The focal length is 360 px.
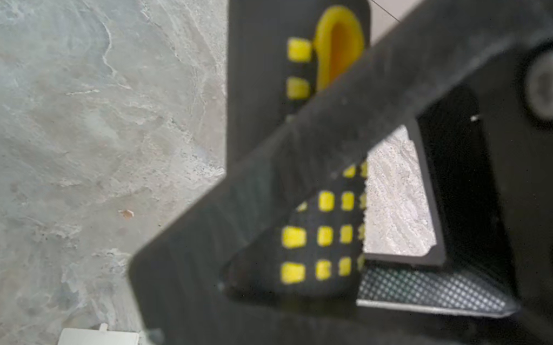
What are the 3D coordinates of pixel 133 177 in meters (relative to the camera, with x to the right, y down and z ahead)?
(-0.124, 0.006, 0.347)

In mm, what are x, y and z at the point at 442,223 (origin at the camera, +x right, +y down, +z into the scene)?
(40, 12, 82)

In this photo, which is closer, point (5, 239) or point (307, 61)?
point (307, 61)

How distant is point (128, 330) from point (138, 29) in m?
0.30

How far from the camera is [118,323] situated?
28.2cm

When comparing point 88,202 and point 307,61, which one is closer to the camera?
point 307,61

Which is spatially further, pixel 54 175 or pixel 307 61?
pixel 54 175

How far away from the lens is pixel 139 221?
12.89 inches

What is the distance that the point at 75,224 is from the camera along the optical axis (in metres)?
0.32

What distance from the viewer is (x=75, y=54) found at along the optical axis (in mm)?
405

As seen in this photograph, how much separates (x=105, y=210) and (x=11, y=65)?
163 millimetres

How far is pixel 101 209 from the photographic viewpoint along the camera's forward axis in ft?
1.07

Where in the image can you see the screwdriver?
(297, 223)

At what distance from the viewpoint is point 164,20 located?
0.46 metres

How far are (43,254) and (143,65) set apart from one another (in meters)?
0.20

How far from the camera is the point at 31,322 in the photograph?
0.27m

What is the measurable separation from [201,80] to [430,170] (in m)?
0.37

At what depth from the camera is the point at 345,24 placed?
6.1 centimetres
